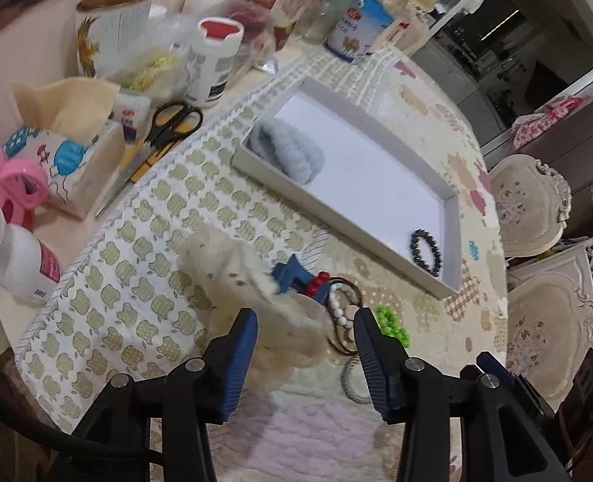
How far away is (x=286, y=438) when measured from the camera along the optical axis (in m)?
0.187

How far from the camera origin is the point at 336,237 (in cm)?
29.1

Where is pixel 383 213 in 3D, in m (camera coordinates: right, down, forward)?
(0.115, -0.038, 0.337)

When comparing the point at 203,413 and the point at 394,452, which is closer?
the point at 203,413

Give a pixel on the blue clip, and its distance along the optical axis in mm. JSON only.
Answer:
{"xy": [291, 276], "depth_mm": 222}

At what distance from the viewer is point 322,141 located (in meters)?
0.340

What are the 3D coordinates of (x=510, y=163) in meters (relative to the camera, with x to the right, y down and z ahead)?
(0.933, -0.352, 0.832)

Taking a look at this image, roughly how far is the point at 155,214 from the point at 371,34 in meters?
0.556

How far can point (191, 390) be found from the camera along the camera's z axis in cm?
6.5

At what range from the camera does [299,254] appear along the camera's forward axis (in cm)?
26.5

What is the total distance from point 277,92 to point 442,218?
1.123ft

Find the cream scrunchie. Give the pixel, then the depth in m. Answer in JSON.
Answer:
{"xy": [259, 289], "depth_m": 0.151}

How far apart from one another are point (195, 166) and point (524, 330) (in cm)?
97.0

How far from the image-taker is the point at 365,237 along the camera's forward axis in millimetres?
278

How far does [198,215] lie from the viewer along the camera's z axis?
0.230m

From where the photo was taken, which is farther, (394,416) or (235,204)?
(235,204)

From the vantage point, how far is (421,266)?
0.327 m

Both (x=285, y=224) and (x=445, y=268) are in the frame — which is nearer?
(x=285, y=224)

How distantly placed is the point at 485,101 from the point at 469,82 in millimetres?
452
